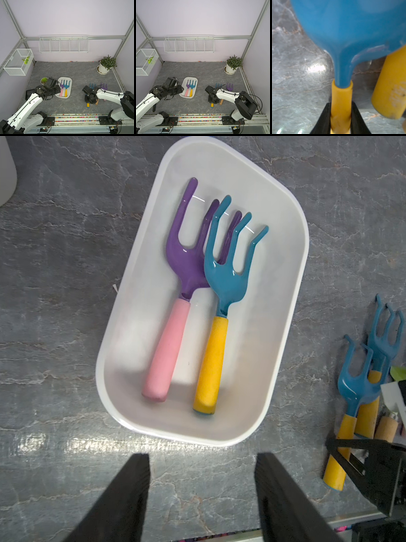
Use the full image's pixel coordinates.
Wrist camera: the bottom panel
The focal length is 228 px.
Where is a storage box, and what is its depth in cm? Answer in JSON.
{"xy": [258, 332], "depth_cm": 26.2}
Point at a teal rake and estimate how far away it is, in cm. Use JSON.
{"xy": [222, 276], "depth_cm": 25.3}
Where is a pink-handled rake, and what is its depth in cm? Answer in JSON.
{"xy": [169, 346], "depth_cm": 23.5}
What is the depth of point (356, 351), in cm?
36.6
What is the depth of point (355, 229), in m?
0.359
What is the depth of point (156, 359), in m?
0.233
